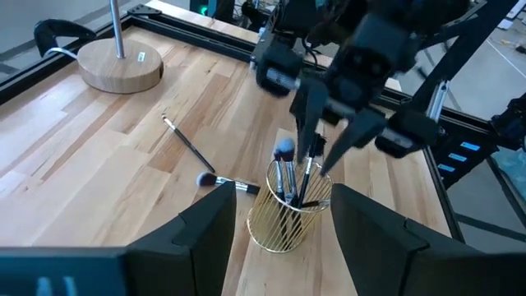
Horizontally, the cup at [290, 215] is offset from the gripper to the right.
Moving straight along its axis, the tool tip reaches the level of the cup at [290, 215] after 15.2 cm.
